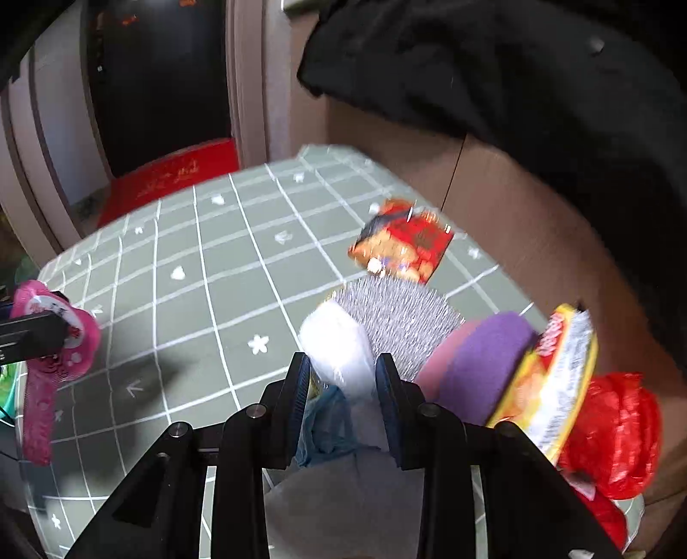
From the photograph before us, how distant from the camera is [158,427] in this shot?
0.382ft

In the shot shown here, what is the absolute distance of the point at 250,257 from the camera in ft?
0.677

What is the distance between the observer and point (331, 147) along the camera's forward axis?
15.29 inches

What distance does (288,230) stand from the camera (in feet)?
0.754

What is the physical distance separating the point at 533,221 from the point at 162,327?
303 mm

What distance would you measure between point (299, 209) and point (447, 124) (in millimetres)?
168

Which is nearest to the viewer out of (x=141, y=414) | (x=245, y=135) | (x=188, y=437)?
(x=188, y=437)

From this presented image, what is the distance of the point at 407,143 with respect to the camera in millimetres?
271

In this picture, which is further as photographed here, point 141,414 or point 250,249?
point 250,249

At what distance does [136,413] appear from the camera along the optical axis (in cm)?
11.8

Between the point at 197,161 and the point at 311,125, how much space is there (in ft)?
4.655

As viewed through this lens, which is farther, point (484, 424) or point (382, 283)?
point (382, 283)

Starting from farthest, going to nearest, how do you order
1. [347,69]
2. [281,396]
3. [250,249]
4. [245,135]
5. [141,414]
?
1. [245,135]
2. [347,69]
3. [250,249]
4. [141,414]
5. [281,396]

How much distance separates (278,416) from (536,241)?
0.734 ft

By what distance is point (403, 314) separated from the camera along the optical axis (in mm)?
178

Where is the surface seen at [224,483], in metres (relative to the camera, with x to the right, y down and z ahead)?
(-0.028, 0.046, 0.047)

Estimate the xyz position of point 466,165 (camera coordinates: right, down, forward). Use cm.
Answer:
(12.0, -12.1, 21.3)

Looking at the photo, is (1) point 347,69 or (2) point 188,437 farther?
(1) point 347,69

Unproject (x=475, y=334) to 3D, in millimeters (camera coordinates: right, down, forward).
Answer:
(66, 21, 118)

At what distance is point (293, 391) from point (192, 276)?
0.154 metres

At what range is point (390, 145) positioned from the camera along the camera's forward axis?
0.298m

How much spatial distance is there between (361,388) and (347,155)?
326 millimetres

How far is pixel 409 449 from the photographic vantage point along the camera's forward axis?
66mm
